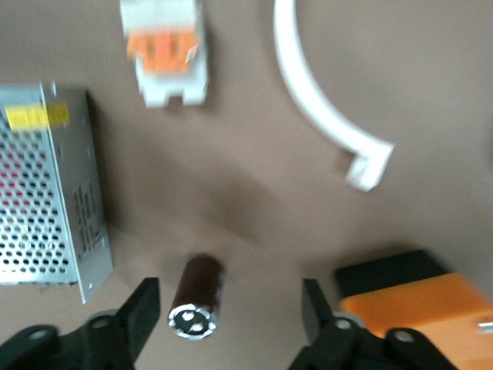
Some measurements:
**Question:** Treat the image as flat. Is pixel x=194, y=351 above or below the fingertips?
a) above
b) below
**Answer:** b

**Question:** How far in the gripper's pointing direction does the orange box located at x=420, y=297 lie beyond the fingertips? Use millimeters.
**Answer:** 8 millimeters

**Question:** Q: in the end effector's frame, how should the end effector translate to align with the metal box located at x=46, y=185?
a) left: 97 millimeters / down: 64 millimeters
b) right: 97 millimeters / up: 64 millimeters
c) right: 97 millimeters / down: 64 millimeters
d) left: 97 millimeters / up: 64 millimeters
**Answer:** d

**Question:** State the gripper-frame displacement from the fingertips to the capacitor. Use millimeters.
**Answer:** left: 19 millimeters / up: 2 millimeters / forward: 2 millimeters

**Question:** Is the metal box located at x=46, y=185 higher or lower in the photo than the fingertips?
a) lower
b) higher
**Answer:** b

